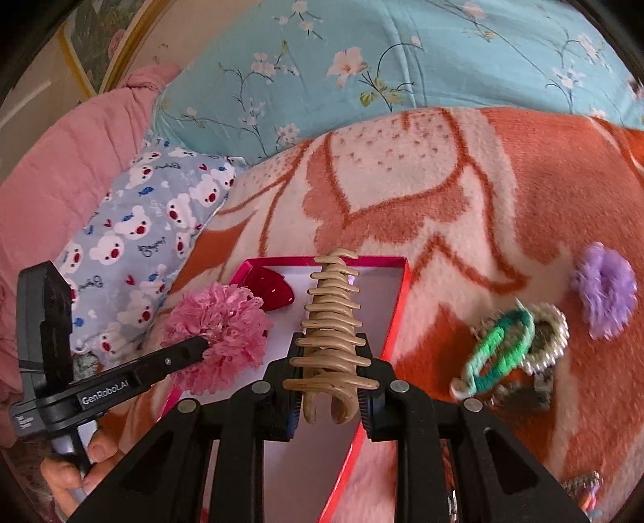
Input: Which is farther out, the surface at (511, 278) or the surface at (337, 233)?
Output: The surface at (337, 233) is the more distant one.
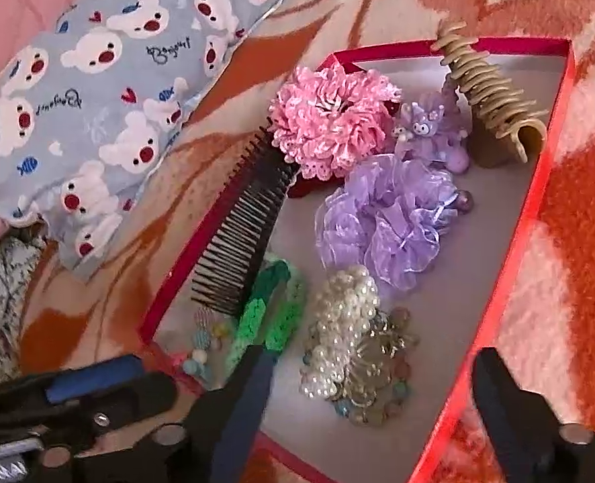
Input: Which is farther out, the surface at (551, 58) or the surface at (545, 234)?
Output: The surface at (551, 58) is the more distant one.
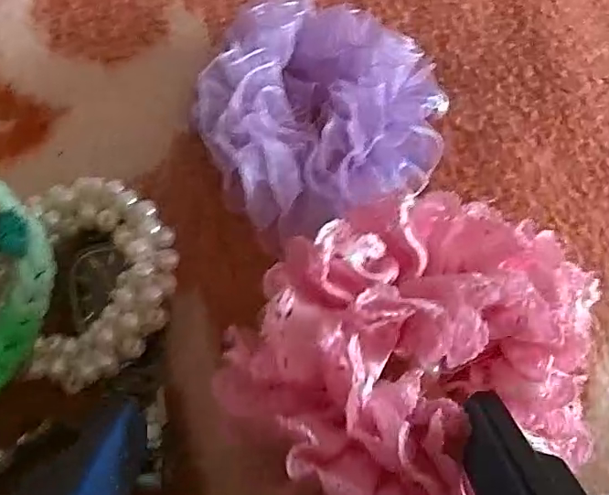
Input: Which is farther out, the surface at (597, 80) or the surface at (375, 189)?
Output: The surface at (597, 80) is the more distant one.
